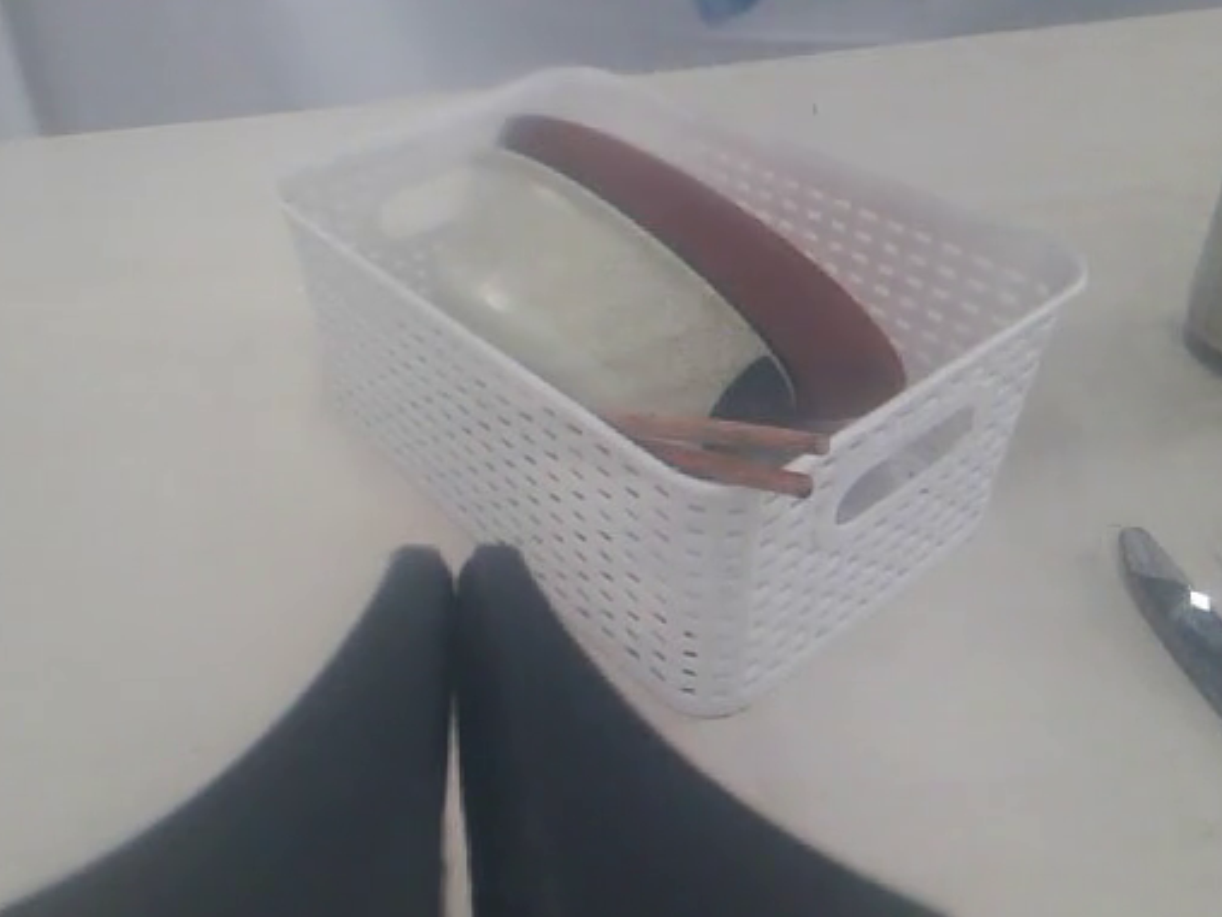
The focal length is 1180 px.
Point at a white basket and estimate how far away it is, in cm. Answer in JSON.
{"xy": [710, 586], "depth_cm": 29.4}
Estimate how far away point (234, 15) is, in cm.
89.6
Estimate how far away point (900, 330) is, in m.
0.398
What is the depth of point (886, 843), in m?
0.286
